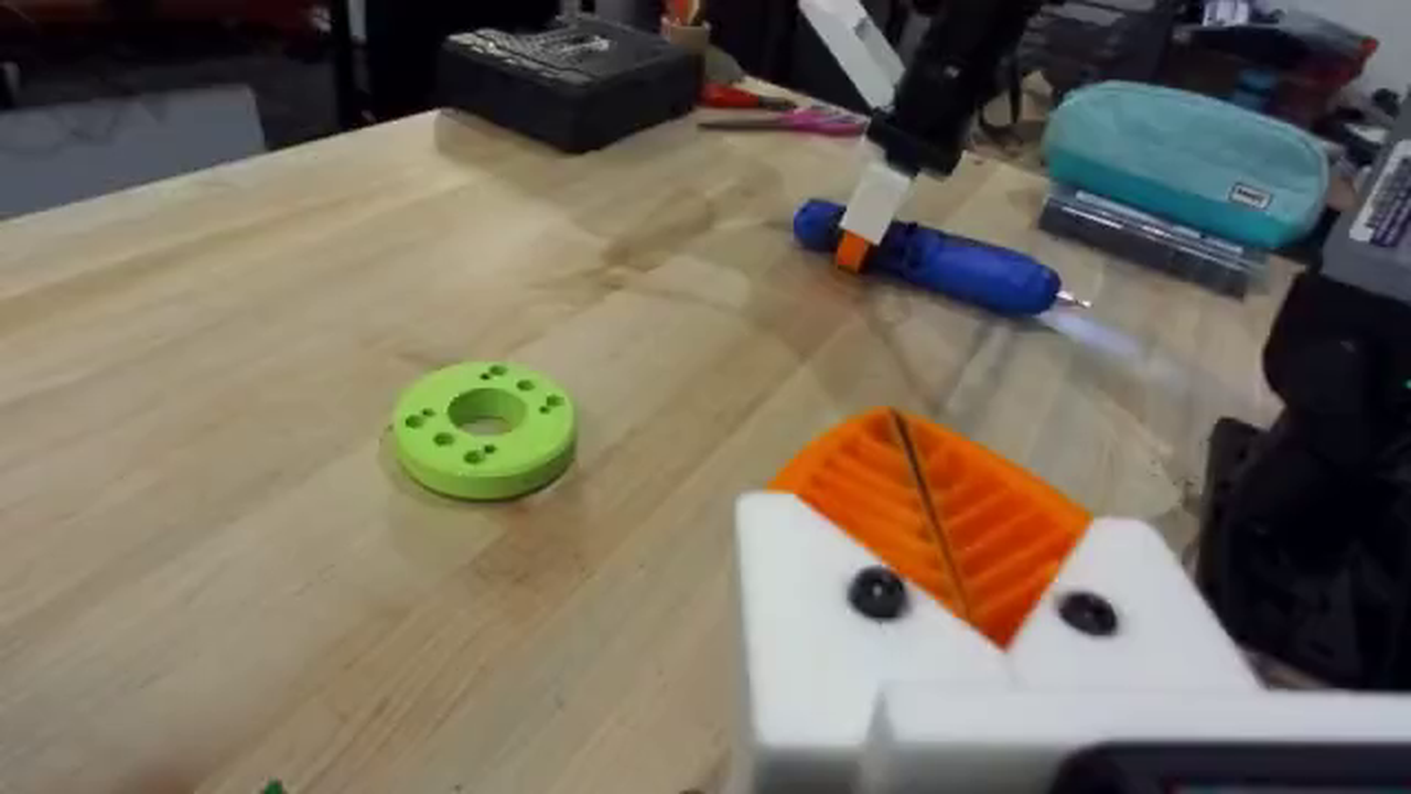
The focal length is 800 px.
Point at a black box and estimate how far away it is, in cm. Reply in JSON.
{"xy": [569, 80], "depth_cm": 69.8}
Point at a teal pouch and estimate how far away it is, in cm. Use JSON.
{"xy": [1182, 144], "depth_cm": 72.2}
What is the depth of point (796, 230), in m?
0.637
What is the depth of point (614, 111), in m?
0.742
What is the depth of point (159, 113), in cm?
130.9
